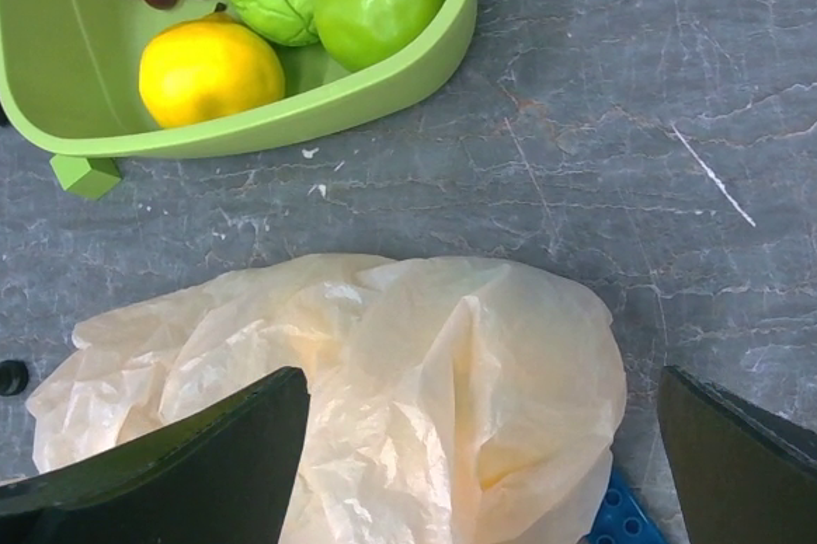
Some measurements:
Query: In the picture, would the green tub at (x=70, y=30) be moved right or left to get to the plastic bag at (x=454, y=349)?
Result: right
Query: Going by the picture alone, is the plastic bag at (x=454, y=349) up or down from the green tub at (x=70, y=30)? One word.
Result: down
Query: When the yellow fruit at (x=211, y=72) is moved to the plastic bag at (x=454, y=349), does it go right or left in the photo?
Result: right
